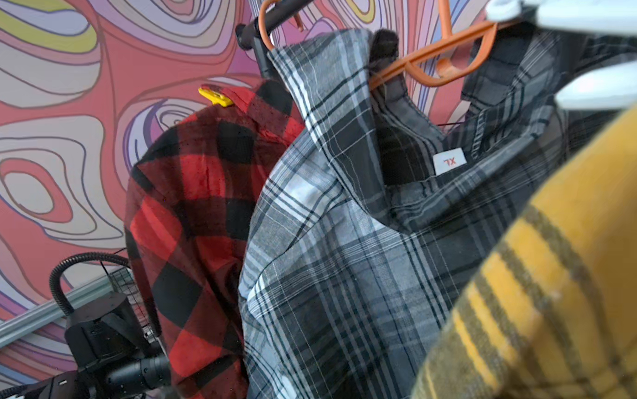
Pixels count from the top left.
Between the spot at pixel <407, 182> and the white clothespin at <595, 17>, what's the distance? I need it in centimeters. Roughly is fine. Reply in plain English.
About 12 centimeters apart.
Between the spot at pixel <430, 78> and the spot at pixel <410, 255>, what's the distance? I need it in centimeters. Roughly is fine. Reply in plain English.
About 11 centimeters apart.
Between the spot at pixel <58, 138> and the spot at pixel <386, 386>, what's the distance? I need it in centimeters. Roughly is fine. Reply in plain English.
About 71 centimeters apart.
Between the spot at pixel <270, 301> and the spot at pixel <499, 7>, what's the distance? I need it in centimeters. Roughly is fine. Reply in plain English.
About 20 centimeters apart.
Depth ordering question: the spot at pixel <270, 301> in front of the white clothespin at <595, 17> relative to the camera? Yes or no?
no
